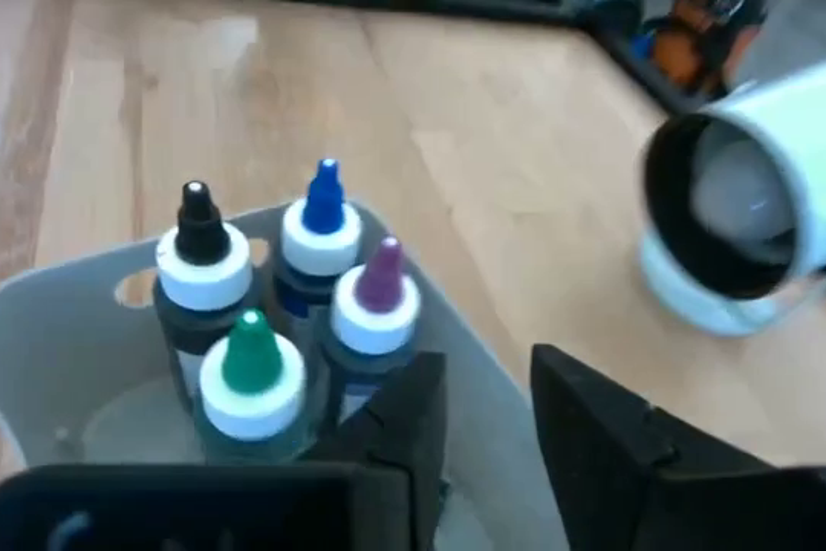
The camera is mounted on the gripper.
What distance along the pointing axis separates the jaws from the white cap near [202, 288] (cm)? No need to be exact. Around 4 cm forward.
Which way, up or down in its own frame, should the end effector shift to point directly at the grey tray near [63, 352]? Shift down.
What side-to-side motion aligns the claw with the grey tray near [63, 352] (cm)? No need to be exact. Estimate: 15 cm to the left.
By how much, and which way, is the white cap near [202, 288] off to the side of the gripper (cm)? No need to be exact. 8 cm to the left, approximately.
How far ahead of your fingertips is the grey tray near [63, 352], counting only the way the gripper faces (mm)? Roughly 59 mm ahead of the tips.
